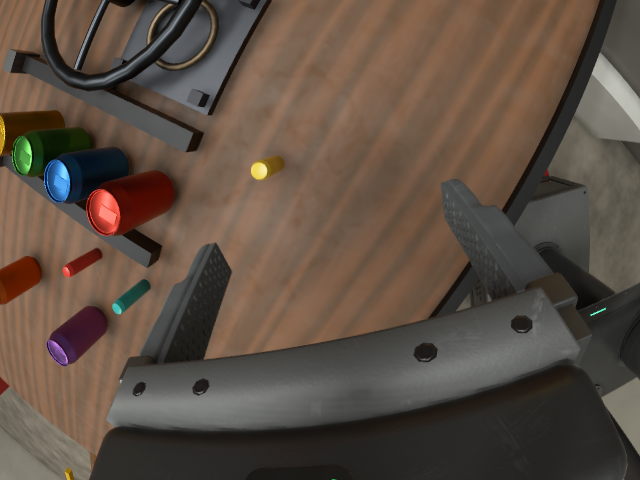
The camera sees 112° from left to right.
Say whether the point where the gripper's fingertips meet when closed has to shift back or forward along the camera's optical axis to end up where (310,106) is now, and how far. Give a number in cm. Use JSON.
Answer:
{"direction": "forward", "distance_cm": 19.7}

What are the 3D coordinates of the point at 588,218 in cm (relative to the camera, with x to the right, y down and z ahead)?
(95.9, -7.7, 89.3)

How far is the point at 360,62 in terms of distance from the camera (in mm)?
331

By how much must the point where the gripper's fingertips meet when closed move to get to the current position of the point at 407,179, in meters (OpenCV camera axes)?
(0.098, -0.066, 0.214)

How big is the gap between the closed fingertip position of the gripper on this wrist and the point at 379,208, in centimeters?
23.9

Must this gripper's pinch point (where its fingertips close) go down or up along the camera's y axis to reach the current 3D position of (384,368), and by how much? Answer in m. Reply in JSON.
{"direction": "down", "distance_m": 0.030}

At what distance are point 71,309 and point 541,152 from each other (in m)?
0.793

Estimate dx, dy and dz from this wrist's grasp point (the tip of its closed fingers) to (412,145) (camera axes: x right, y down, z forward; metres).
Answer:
(0.102, -0.104, 0.201)

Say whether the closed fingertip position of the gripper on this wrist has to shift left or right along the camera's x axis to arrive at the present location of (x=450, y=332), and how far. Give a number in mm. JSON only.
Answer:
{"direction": "right", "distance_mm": 22}

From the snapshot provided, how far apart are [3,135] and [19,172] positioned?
6.4 cm

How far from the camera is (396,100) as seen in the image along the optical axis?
0.341 meters

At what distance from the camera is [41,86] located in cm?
35.8

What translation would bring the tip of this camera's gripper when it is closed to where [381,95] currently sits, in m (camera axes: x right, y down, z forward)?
(0.065, -0.158, 0.186)

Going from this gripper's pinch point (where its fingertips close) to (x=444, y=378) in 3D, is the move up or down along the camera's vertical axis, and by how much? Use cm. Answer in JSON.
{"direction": "down", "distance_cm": 3.0}

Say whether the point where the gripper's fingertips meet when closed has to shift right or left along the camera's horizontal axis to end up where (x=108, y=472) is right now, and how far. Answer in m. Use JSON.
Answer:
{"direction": "left", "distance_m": 0.051}

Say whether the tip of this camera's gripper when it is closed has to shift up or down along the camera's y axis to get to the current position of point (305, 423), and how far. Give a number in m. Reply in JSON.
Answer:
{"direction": "down", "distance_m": 0.039}

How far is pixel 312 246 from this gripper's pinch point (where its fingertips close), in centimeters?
25.0

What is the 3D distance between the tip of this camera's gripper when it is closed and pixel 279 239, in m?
0.256

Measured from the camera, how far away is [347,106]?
0.348m

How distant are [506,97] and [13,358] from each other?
1.220 metres
